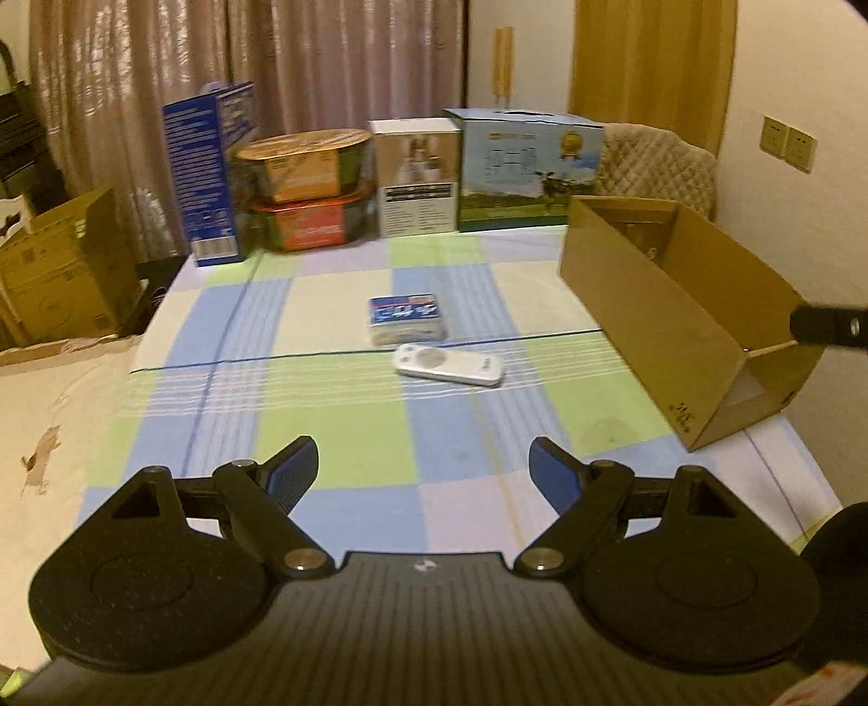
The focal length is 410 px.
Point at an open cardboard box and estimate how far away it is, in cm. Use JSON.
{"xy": [667, 320], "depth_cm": 34.7}
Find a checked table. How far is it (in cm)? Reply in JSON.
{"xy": [348, 434], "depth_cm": 36.1}
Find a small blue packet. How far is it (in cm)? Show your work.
Position in the image: (407, 319)
Opposite edges: (370, 322), (441, 315)
Span in pixels = √((441 - 370)² + (322 - 315)²) = 71 px
True span ≈ 7.9 cm
Depth = focal length · true span / span in pixels = 410 · 7.9 / 71 = 45.6 cm
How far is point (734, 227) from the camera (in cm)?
80.3
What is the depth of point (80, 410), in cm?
67.7
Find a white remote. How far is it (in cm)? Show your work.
Position in the image: (450, 367)
Opposite edges: (393, 357), (503, 372)
Span in pixels = √((503 - 393)² + (372 - 357)²) = 111 px
True span ≈ 11.6 cm
Depth = focal length · true span / span in pixels = 410 · 11.6 / 111 = 42.8 cm
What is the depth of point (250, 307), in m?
0.51
